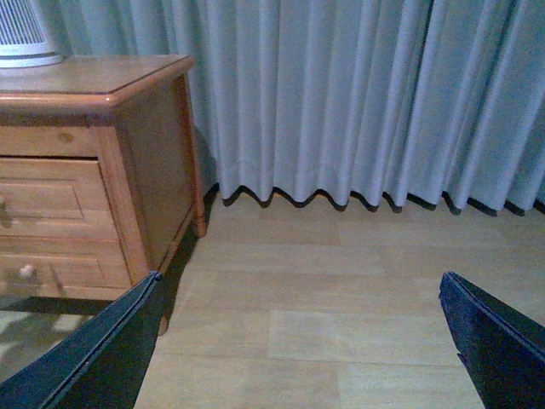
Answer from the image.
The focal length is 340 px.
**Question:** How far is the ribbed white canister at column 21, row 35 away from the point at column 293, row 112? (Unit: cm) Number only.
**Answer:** 65.7

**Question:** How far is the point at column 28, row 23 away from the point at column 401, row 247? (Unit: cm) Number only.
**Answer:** 105.0

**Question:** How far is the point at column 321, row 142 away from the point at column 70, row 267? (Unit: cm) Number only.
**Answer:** 75.6

